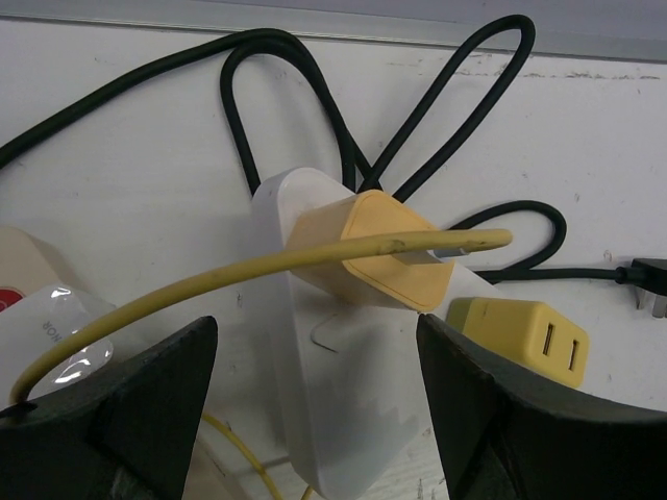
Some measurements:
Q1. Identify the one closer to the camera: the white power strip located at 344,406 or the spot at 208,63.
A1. The white power strip located at 344,406.

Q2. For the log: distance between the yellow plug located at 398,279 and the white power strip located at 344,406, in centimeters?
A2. 6.5 cm.

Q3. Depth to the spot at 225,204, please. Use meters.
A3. 0.218 m.

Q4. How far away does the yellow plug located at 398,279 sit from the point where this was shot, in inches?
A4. 4.9 in.

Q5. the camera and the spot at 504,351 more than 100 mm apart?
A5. Yes.

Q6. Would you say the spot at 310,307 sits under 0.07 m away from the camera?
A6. No.

